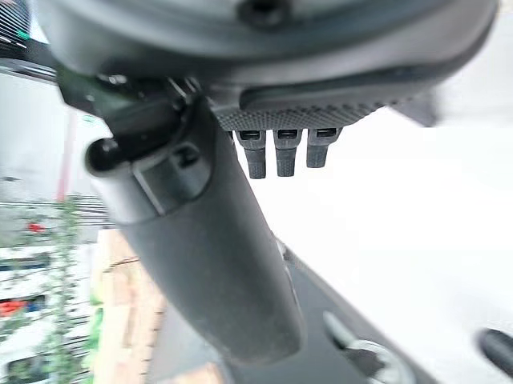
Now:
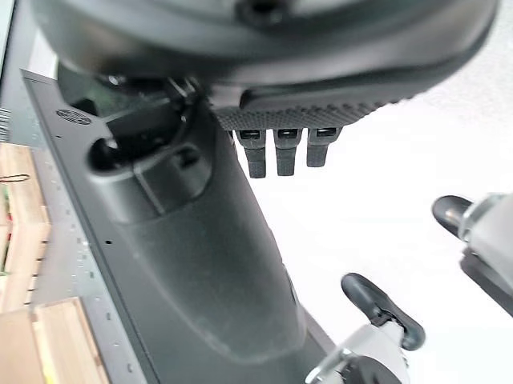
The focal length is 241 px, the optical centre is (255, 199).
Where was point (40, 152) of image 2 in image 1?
hidden
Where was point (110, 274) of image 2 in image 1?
hidden
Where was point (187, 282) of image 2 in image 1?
on the gripper
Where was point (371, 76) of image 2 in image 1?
on the gripper
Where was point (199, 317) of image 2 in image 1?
on the gripper
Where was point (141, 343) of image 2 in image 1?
out of view
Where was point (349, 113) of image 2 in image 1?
on the gripper
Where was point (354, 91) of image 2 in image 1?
on the gripper
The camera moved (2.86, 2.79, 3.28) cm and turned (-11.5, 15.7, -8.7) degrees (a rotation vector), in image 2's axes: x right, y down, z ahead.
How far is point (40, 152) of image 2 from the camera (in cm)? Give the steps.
Match in image 1: hidden, so can't triangulate
Estimated depth ≈ 70.5 cm
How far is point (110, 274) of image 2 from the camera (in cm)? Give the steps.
Match in image 1: hidden, so can't triangulate
Estimated depth ≈ 45.3 cm
